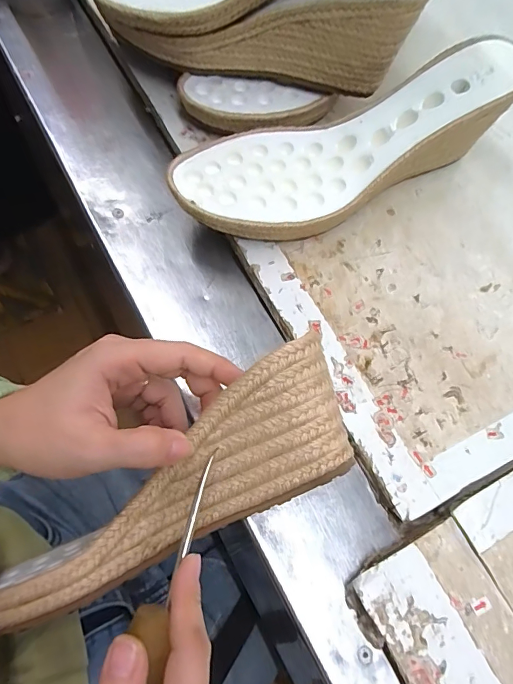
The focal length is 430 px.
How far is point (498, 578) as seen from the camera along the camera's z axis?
0.809 ft

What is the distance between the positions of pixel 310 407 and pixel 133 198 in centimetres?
24.7

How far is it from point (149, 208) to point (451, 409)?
277 mm

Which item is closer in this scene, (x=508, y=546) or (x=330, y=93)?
(x=508, y=546)

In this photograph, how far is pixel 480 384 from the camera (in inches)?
11.73

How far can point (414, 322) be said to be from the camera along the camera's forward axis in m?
0.314

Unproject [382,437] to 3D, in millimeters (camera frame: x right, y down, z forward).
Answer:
(81, 65, 280)

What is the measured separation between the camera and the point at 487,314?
0.321 metres

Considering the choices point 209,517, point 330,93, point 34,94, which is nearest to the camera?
point 209,517

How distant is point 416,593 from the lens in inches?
9.45

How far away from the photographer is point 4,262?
40.63 inches

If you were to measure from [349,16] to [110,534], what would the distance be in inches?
14.06

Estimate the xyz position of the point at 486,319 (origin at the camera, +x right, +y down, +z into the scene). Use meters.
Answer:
(0.166, -0.013, 0.319)

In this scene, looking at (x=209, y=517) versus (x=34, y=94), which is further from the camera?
(x=34, y=94)

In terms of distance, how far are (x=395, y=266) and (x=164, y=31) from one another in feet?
0.788

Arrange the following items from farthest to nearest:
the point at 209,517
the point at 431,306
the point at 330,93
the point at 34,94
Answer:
the point at 34,94 → the point at 330,93 → the point at 431,306 → the point at 209,517

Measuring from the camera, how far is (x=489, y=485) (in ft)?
0.888

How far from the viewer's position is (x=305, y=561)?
0.256 m

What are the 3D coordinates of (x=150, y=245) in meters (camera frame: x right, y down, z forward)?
(-0.085, -0.073, 0.346)

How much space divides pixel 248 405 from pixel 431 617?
16.0 centimetres

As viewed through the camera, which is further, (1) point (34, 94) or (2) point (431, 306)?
(1) point (34, 94)

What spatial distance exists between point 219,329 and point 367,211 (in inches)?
5.98

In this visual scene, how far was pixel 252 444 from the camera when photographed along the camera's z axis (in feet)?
0.738
